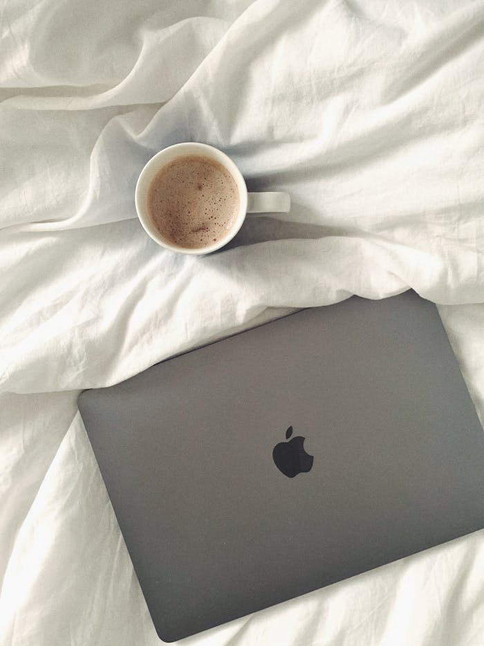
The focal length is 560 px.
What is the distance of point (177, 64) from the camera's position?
0.62 m

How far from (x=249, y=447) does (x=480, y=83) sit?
0.47 meters

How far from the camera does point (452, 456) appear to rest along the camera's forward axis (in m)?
0.65

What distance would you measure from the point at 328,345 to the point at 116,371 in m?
0.25

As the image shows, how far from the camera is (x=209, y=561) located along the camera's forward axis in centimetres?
64

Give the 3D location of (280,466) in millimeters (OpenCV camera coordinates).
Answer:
(44, 166, 648)

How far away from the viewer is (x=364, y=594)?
66cm

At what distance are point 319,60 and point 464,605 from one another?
64 cm

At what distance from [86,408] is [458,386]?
44 centimetres

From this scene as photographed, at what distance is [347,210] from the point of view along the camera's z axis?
0.65 m

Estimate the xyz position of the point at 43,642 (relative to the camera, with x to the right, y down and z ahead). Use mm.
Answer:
(-225, 361, 634)

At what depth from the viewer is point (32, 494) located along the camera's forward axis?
0.68 m

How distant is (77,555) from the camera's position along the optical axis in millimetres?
657

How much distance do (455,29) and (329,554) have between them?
581mm

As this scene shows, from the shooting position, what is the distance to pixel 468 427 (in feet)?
2.15

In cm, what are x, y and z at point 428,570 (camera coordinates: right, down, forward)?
(22, 29, 67)

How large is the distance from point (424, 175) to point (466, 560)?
452mm

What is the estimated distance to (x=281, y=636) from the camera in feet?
2.15
